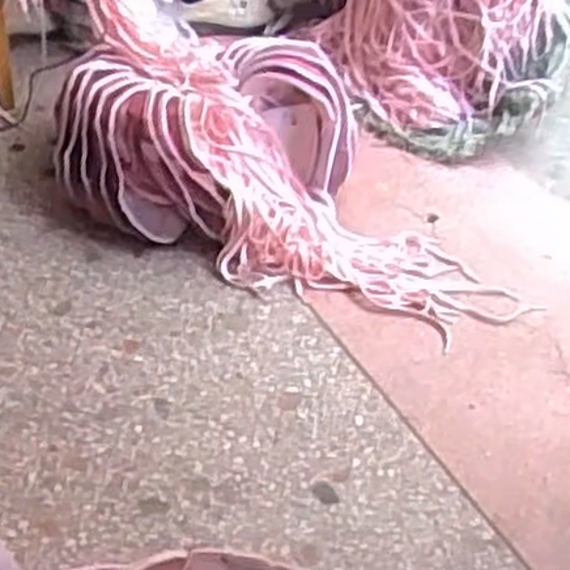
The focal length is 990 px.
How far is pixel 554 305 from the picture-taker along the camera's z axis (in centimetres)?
135.4

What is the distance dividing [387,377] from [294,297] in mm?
184

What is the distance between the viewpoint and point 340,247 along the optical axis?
1.37 meters

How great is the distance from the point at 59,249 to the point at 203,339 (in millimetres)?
275

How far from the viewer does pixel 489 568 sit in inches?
38.48

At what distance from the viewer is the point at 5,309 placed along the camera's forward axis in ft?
4.10

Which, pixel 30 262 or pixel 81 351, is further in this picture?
pixel 30 262

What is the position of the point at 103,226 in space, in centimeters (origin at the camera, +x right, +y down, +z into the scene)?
(-25.9, -8.3, 142.1)

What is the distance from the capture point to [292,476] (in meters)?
1.06

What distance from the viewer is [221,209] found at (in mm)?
1357

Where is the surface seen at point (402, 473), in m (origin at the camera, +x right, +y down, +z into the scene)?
(0.126, 0.204, 1.072)

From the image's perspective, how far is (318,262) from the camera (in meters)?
1.35

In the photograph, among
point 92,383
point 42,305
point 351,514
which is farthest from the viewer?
point 42,305

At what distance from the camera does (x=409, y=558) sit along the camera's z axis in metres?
0.98

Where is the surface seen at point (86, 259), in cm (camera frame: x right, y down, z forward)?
(-26.9, -3.5, 134.9)

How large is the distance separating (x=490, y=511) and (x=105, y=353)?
1.596ft

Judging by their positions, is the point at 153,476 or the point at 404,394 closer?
the point at 153,476

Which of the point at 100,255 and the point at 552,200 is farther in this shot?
the point at 552,200

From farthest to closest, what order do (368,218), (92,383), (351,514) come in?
(368,218), (92,383), (351,514)

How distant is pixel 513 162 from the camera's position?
1.65 metres

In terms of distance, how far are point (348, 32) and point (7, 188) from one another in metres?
0.76

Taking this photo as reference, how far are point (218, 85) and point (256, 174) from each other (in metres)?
0.16

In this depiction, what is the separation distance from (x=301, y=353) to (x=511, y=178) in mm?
583
